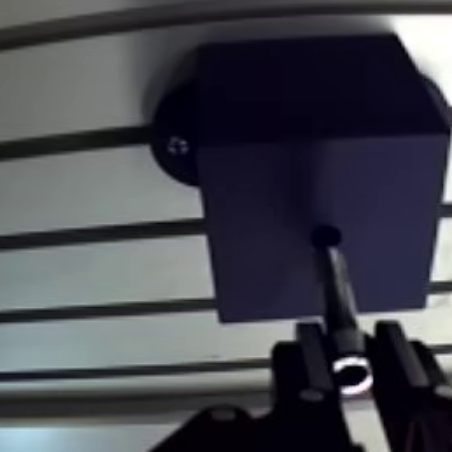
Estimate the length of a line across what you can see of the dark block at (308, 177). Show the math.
Actual size ~ 7.3 cm
Edge pixels: (200, 185), (444, 168)
Size in pixels = sqrt((444 - 200)**2 + (185 - 168)**2) = 245 px
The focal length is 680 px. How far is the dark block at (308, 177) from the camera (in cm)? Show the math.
Distance from the camera = focal length * actual size / size in pixels = 680 * 7.3 / 245 = 20.3 cm
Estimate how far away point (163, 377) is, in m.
0.375
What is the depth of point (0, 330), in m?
0.346
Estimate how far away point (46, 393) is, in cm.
38.8
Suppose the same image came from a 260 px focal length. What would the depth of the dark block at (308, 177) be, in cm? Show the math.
Distance from the camera = focal length * actual size / size in pixels = 260 * 7.3 / 245 = 7.7 cm
